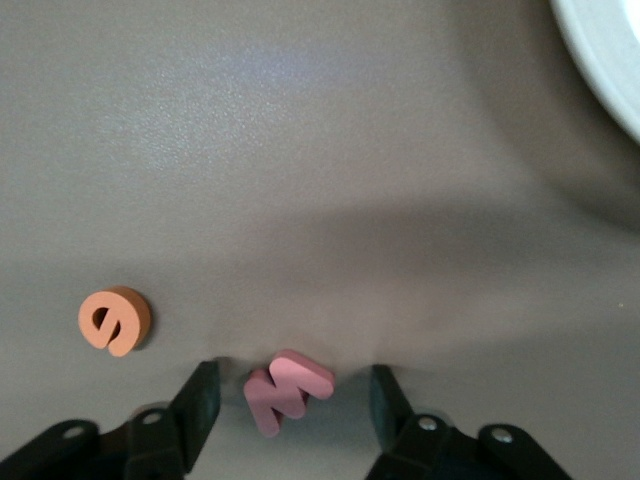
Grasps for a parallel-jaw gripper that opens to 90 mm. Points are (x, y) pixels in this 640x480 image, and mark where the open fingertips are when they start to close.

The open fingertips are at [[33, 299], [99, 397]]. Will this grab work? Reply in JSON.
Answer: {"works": false, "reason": "misses"}

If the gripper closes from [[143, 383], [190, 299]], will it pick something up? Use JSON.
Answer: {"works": false, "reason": "misses"}

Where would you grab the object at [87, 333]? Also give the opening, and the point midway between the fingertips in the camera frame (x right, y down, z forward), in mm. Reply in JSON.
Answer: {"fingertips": [[87, 265], [154, 368]], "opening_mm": 49, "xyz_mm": [-81, 31, 155]}

